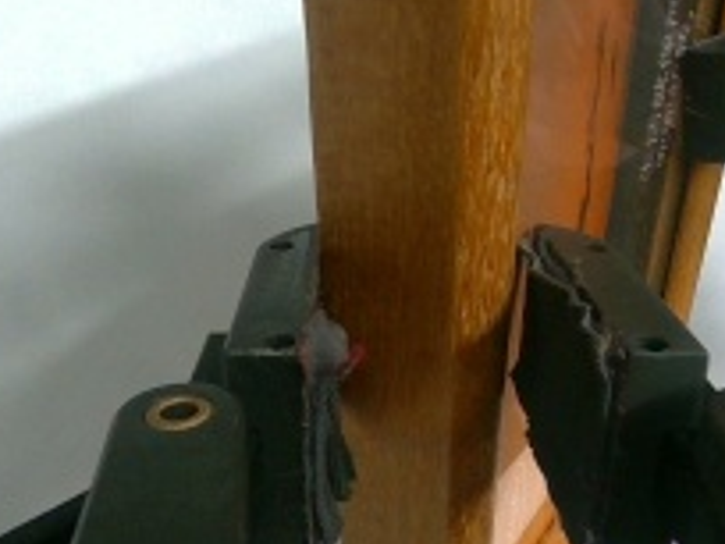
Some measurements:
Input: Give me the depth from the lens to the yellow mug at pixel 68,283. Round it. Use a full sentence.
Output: I'd need a view that shows the yellow mug, and this one doesn't.
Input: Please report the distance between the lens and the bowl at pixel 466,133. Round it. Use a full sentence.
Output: The camera can't see the bowl from here.
